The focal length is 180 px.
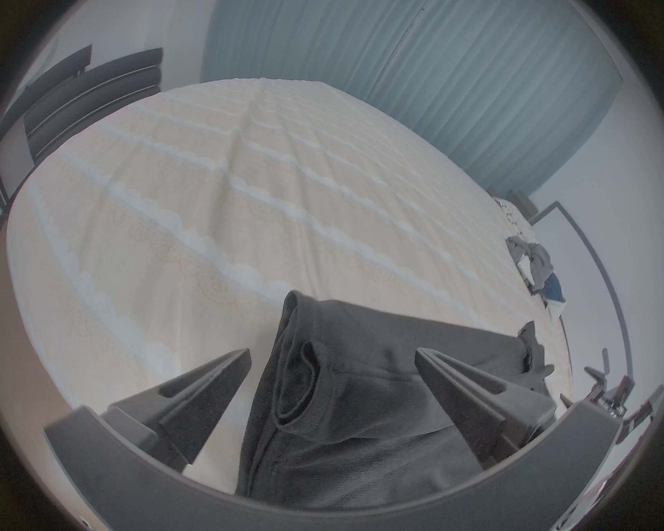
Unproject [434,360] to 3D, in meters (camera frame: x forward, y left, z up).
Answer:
(0.076, -0.052, -0.048)

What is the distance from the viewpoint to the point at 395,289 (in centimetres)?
16.2

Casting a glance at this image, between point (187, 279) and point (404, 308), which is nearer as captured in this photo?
point (187, 279)

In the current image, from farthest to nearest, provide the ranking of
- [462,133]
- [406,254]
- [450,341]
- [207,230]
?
[462,133], [406,254], [450,341], [207,230]

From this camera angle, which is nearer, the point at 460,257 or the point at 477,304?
the point at 477,304

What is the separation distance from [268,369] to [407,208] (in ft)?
0.879

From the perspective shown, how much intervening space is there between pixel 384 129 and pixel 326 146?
1.464 ft

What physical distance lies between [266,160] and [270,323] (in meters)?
0.181

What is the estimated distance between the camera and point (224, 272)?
0.110 meters

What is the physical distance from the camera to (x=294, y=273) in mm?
131

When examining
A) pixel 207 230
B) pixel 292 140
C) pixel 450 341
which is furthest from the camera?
pixel 292 140

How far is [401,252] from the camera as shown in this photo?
19.4 cm

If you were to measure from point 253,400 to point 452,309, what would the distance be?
214 mm

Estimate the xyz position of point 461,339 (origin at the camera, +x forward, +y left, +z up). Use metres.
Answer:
(0.158, -0.140, -0.080)

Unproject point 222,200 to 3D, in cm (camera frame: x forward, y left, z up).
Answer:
(13.5, 9.2, 5.6)

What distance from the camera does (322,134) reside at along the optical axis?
0.924ft

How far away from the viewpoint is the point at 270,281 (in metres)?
0.121

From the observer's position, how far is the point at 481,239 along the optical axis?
35.9cm

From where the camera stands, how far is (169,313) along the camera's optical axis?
0.083 metres

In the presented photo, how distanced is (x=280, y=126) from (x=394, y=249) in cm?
26.6

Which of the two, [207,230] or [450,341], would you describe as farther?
[450,341]

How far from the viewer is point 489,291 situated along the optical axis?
0.813 ft

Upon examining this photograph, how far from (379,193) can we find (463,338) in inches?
8.43
